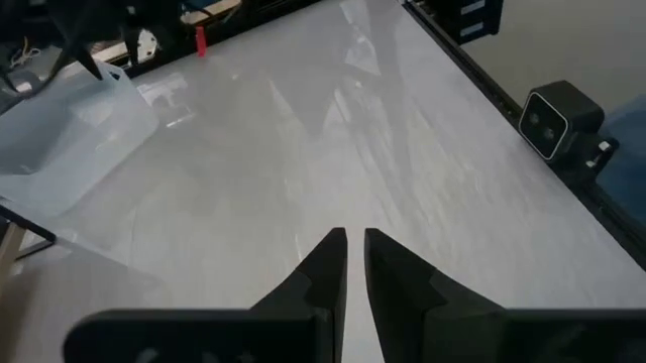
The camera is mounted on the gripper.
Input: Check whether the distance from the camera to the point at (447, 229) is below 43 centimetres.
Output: Yes.
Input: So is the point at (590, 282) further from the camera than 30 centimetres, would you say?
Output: No.
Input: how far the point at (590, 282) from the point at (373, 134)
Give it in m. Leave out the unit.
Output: 0.212
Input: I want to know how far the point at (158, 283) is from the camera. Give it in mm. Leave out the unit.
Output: 302
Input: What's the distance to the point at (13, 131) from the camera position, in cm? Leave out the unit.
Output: 45.0
